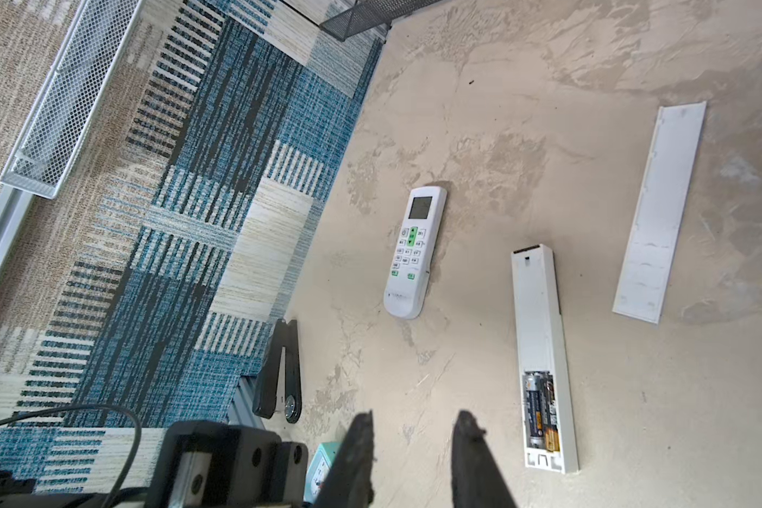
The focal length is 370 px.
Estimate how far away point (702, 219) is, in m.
0.24
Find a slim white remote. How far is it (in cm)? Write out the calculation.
Pixel: (414, 248)
Edges: (399, 317), (430, 186)
Span in the image = √((430 - 399)² + (317 - 186)²) = 135 px
Real span ≈ 14.7 cm
Distance from the camera = focal length · real span / span in the image = 370 · 14.7 / 135 = 40.3 cm
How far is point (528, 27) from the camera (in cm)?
42.1
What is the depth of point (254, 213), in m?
0.69
